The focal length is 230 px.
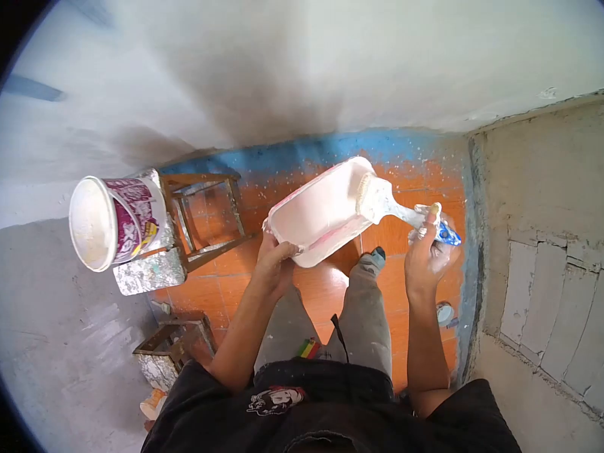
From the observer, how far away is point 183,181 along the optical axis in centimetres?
68.6

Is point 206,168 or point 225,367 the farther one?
point 206,168

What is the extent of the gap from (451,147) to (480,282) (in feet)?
2.940

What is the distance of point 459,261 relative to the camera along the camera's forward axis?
3.840 ft

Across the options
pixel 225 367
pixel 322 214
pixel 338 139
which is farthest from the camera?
pixel 338 139

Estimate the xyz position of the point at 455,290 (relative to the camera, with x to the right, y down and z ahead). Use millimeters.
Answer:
(966, 408, 1196)

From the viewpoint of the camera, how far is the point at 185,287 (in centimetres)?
128.2

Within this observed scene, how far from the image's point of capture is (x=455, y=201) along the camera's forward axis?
1.138 meters

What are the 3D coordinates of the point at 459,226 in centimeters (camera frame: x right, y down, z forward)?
(93.4, -0.8, 116.3)

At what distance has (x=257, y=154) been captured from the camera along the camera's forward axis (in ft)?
3.906

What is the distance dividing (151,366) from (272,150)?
133.5 cm

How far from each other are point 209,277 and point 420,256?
124.8cm

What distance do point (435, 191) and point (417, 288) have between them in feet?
3.580

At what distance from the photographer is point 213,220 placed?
122.7cm

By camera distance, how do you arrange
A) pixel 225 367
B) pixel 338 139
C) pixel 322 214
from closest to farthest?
pixel 225 367 < pixel 322 214 < pixel 338 139

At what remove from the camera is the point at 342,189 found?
416 millimetres

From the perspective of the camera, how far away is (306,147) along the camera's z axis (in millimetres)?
1177

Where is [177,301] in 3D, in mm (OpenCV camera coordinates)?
(-829, 475, 1303)

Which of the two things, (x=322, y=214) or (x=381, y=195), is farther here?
(x=322, y=214)

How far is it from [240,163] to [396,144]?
842 mm

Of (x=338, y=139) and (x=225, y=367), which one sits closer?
(x=225, y=367)

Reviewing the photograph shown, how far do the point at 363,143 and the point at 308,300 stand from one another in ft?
3.035

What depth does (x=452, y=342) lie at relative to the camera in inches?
49.46
